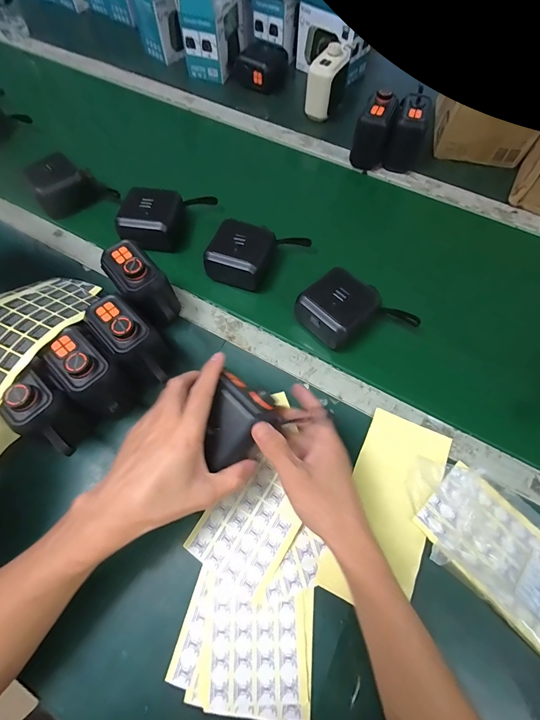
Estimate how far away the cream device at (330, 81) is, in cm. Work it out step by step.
Edge pixels: (333, 41), (319, 122)
Real span ≈ 16.5 cm
Span in the image = sqrt((333 - 319)^2 + (122 - 41)^2) = 82 px
Focal length ≈ 320 px
Distance = focal length * real span / span in the image = 320 * 16.5 / 82 = 64.4 cm
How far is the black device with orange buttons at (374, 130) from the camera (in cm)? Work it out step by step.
Edge pixels: (385, 90), (360, 170)
Real span ≈ 15.2 cm
Span in the image = sqrt((385 - 360)^2 + (170 - 90)^2) = 84 px
Distance = focal length * real span / span in the image = 320 * 15.2 / 84 = 57.9 cm
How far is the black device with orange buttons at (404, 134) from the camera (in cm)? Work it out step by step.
Edge pixels: (422, 85), (396, 173)
Real span ≈ 16.6 cm
Span in the image = sqrt((422 - 396)^2 + (173 - 85)^2) = 92 px
Distance = focal length * real span / span in the image = 320 * 16.6 / 92 = 57.7 cm
